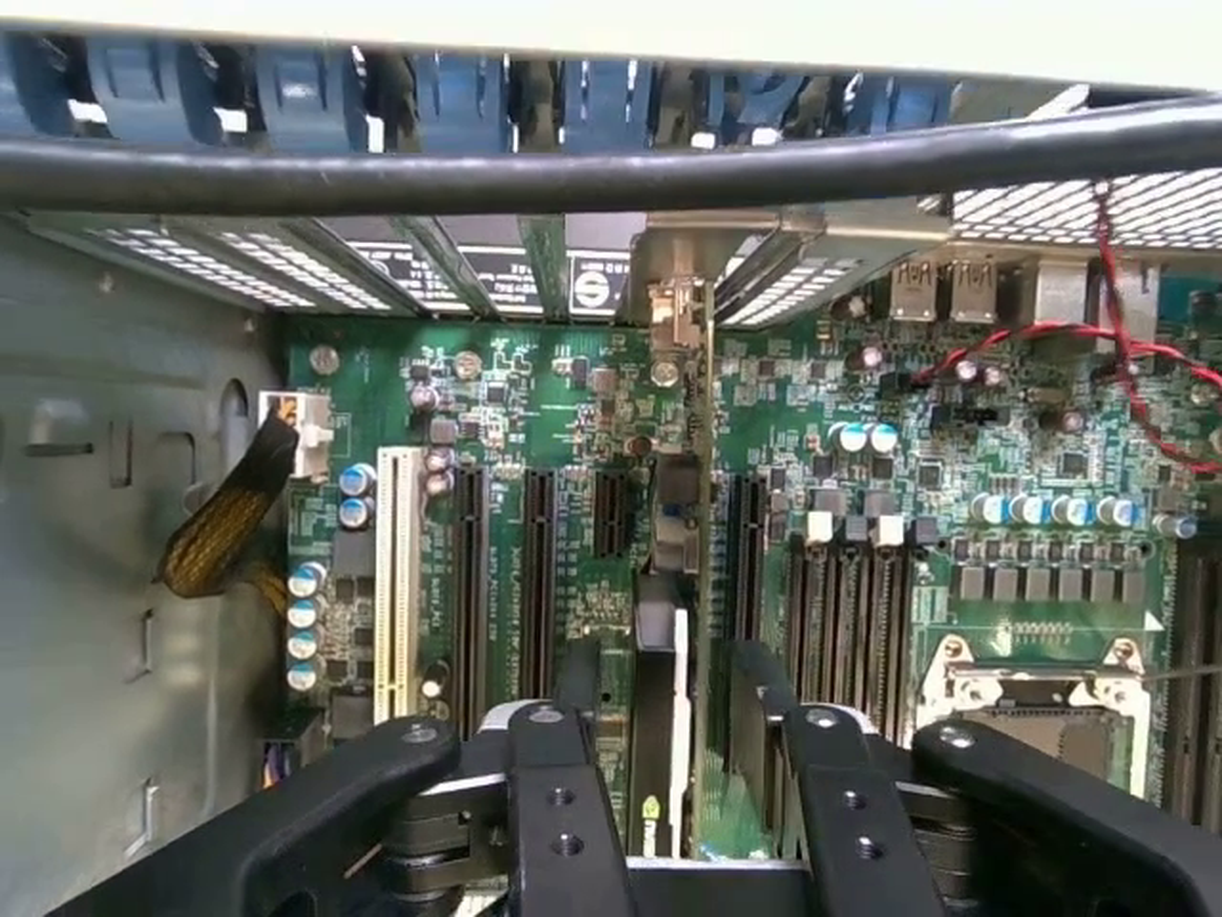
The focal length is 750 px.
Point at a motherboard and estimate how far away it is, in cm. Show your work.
Location: (944, 549)
Endpoints: (289, 584), (1175, 584)
Span in pixels = 1175 - 289 = 886 px
Physical span ≈ 27.0 cm
Distance from the camera = focal length × physical span / span in pixels = 750 × 27.0 / 886 = 22.9 cm
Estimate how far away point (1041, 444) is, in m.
0.230
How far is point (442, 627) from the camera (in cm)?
22.3
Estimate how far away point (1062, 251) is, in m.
0.193
